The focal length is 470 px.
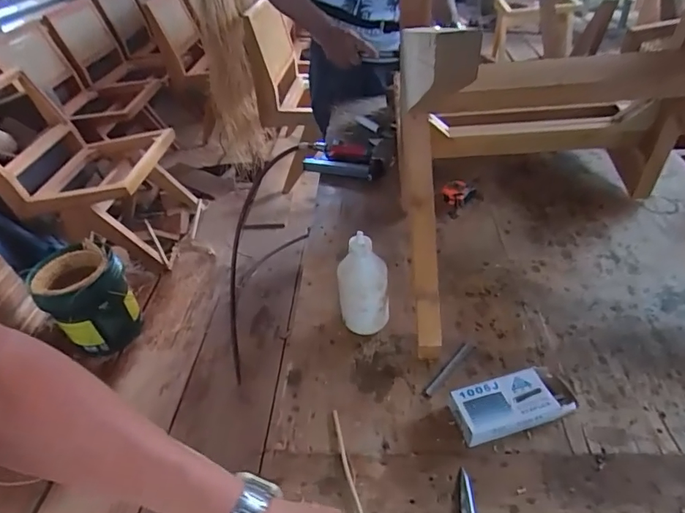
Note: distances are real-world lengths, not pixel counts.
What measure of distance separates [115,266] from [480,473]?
1538mm

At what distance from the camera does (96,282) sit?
5.257ft

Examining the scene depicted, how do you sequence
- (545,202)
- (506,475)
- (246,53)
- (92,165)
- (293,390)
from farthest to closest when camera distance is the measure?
(92,165) > (246,53) > (545,202) > (293,390) > (506,475)

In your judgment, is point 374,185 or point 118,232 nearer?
point 374,185

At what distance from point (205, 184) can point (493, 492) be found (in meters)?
2.56

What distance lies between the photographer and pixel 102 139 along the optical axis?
2.42 m

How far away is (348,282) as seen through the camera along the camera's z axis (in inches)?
26.28

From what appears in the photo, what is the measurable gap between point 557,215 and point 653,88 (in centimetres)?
29.0

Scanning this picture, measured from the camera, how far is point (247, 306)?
1.90m

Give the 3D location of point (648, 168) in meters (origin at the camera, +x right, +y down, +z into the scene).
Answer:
(0.592, -0.171, 0.902)

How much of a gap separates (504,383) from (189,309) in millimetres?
1569

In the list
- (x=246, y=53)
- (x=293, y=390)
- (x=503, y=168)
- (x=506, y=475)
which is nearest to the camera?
(x=506, y=475)

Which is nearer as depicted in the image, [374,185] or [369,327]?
[369,327]

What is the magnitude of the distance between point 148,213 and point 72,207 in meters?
0.65

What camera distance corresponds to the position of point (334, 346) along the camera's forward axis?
72.4 centimetres

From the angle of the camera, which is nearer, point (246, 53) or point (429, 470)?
point (429, 470)

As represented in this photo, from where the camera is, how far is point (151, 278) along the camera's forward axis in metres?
2.11

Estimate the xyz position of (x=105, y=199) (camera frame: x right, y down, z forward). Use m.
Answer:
(-0.941, -0.226, 1.851)

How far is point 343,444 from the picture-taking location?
23.25 inches

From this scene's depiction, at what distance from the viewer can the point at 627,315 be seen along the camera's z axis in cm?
72.5

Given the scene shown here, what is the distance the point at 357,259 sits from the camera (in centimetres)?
65.2

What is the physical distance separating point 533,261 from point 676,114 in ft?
1.19

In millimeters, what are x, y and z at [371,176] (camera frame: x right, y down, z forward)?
(67, -186, 1079)
